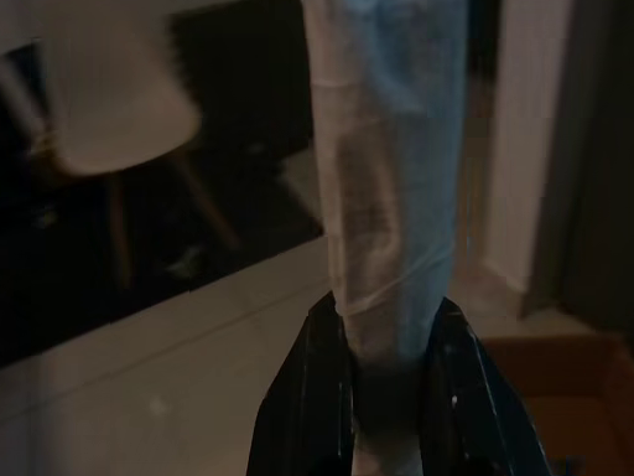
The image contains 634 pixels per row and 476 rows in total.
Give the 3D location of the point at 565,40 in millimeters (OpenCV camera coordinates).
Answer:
(402, -320, 779)

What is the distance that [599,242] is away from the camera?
887 millimetres

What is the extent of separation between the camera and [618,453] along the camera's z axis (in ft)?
2.595

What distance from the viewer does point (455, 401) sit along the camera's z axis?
65 mm

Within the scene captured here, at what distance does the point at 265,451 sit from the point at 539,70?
0.892 meters

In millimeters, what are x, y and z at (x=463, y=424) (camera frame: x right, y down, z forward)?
(19, 25, 63)

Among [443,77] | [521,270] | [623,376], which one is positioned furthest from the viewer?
[521,270]

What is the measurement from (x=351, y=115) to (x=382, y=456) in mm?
62

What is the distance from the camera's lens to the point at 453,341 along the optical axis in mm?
75

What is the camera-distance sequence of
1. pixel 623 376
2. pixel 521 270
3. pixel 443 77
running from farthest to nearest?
pixel 521 270 > pixel 623 376 > pixel 443 77

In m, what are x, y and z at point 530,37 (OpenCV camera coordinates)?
(0.356, -0.333, 0.806)

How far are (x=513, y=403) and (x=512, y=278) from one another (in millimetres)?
1040

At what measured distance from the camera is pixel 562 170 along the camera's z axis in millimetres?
892

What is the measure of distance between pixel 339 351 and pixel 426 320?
0.014m

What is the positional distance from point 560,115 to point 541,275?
0.347 metres

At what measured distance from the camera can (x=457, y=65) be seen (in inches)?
2.44

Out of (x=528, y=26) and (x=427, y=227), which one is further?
(x=528, y=26)

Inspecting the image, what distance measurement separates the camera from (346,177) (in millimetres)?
64

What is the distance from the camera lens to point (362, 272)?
0.226 feet

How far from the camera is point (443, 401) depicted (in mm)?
68

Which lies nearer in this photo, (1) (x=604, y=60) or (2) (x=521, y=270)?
(1) (x=604, y=60)

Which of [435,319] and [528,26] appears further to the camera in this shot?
[528,26]

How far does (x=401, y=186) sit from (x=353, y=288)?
17 millimetres
